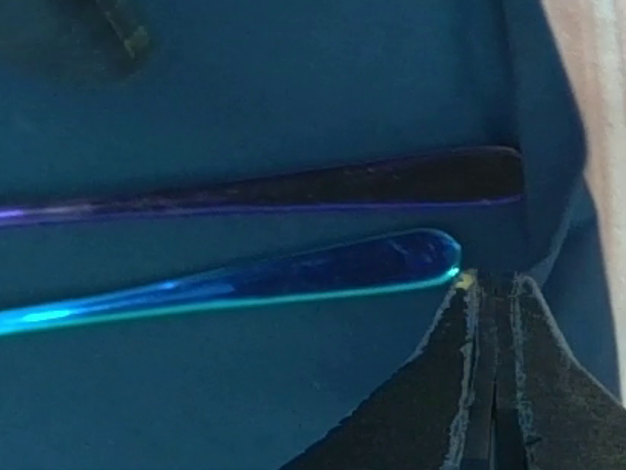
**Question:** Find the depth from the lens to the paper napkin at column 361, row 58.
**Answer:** 19.1 centimetres

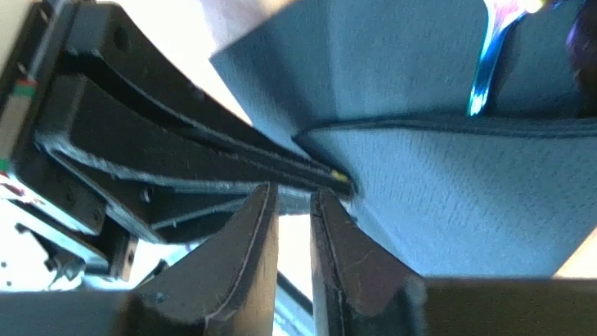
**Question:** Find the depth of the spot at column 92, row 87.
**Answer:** 15.0 centimetres

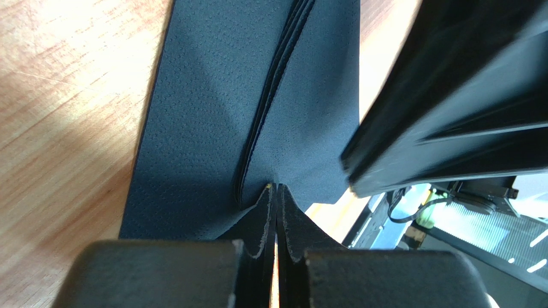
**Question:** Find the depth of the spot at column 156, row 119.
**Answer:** 8.5 centimetres

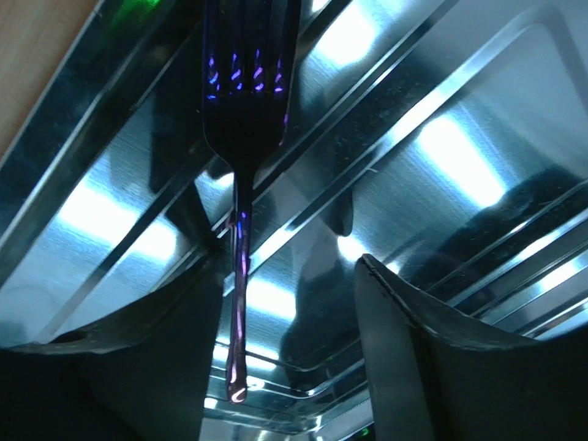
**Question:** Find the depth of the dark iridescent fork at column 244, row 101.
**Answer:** 10.9 centimetres

